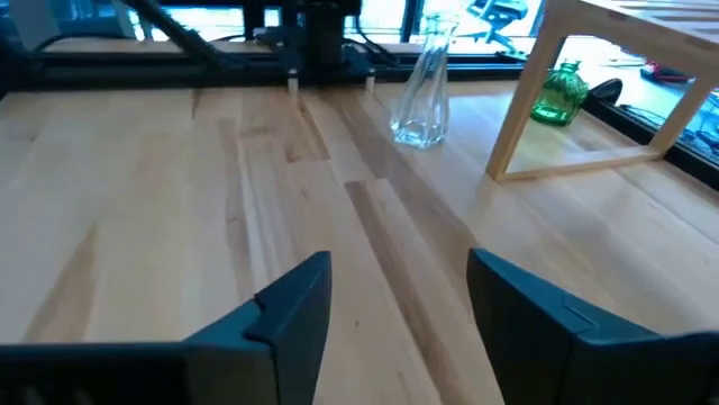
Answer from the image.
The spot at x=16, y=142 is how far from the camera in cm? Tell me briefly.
Roughly 33.0 centimeters from the viewpoint.

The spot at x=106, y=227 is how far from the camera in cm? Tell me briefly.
Roughly 26.4 centimeters from the viewpoint.

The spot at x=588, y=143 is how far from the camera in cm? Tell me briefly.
Roughly 45.6 centimeters from the viewpoint.

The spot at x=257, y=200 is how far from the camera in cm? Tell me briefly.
Roughly 30.7 centimeters from the viewpoint.

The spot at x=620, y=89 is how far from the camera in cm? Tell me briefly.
Roughly 54.5 centimeters from the viewpoint.

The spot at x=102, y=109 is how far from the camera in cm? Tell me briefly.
Roughly 39.3 centimeters from the viewpoint.

